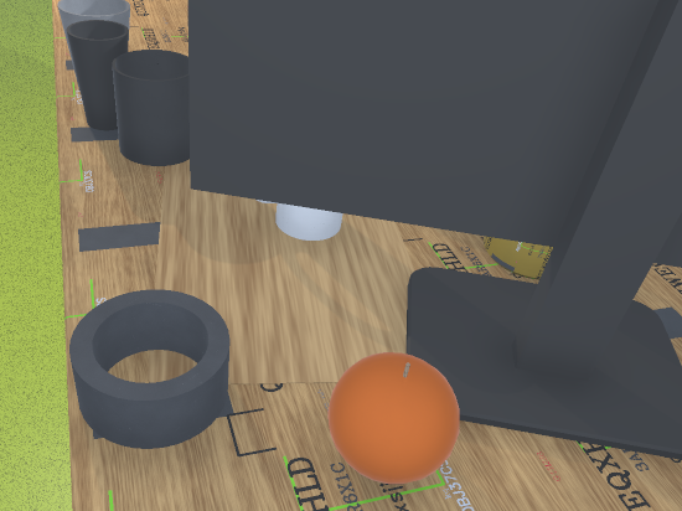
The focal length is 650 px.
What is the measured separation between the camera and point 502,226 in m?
0.462

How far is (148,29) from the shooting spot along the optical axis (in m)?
1.023

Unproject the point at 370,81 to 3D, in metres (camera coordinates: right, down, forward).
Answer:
(0.018, -0.108, 0.409)

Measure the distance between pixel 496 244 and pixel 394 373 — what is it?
267 mm

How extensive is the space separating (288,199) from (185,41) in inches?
25.24

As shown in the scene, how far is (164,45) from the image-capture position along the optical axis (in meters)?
0.976

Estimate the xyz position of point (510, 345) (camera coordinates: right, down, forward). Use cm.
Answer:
(13.4, 7.2, 52.4)

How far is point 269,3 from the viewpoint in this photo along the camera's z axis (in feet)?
1.268

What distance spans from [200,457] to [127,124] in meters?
0.396

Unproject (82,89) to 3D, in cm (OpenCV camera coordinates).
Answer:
(-29.0, -18.6, 71.4)

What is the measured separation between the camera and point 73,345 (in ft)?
1.336

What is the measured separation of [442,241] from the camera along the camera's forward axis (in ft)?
2.129

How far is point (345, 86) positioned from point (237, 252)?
0.227 meters

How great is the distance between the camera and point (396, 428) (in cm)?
37.1

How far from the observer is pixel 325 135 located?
433mm

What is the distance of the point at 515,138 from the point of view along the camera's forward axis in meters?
0.423

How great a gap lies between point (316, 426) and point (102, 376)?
0.488 ft
